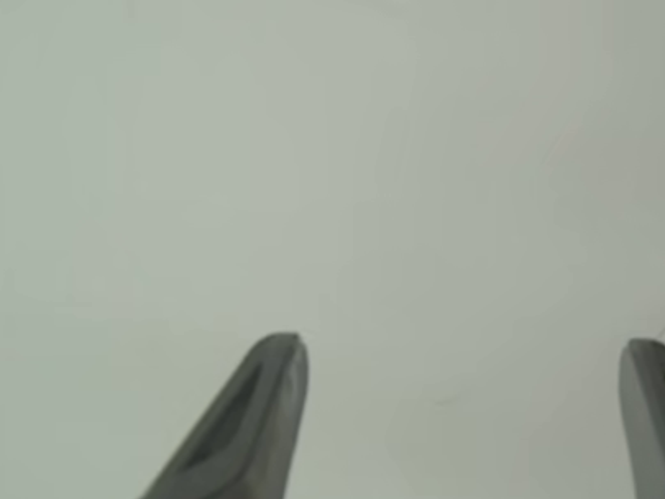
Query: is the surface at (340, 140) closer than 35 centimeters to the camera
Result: nope
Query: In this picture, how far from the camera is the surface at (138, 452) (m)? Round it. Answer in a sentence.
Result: Looking through the camera, the surface at (138, 452) is about 0.69 meters away.
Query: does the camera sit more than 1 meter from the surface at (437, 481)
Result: nope
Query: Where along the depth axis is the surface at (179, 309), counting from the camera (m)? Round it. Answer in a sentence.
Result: In this image, the depth of the surface at (179, 309) is roughly 0.63 meters.
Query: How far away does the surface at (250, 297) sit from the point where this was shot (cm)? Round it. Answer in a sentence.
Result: In this image, the depth of the surface at (250, 297) is roughly 63 centimeters.
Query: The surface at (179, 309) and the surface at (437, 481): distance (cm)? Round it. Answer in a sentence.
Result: A string stretched from the surface at (179, 309) to the surface at (437, 481) would measure 28 centimeters.
